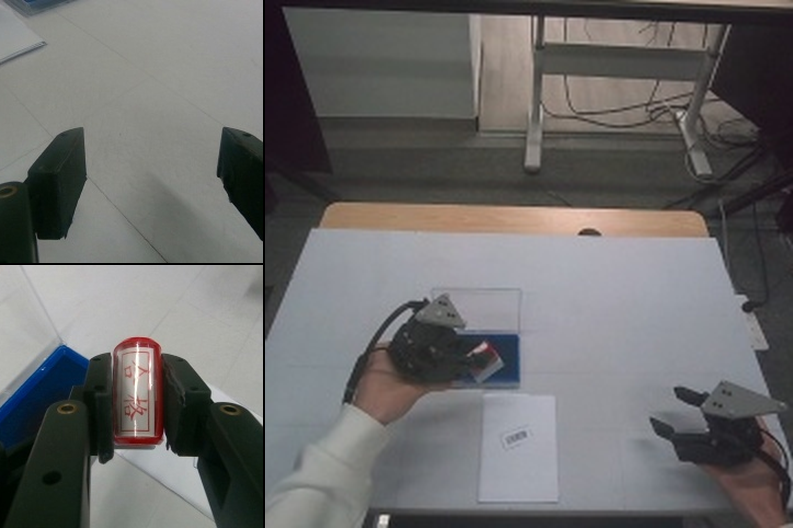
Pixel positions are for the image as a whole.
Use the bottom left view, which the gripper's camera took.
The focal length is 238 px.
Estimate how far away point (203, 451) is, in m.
0.086
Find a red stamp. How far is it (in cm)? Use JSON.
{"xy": [137, 398], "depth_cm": 10.1}
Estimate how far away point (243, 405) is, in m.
0.233
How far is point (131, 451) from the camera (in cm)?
20.1
